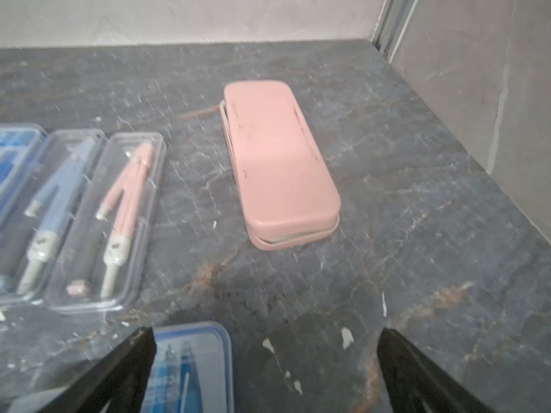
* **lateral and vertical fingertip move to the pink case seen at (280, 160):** 0.4 cm to the right, 3.7 cm up.
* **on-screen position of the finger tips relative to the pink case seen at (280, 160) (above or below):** Below.
